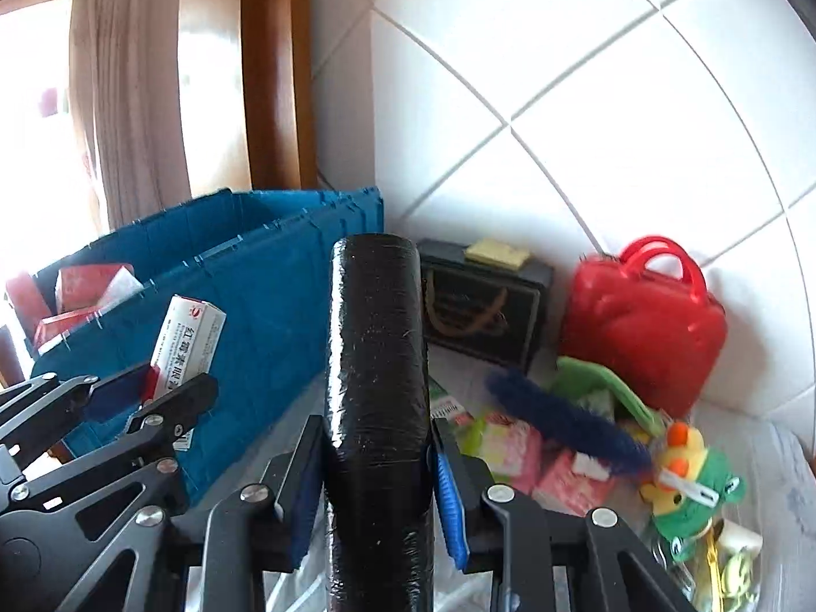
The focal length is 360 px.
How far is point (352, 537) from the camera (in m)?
0.09
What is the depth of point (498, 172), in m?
0.59
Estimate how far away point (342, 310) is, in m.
0.12
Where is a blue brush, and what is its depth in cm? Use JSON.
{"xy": [552, 415], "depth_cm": 40.2}
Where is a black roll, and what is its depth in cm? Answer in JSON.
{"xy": [379, 480], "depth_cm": 9.6}
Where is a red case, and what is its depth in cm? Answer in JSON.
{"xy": [654, 327], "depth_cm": 39.3}
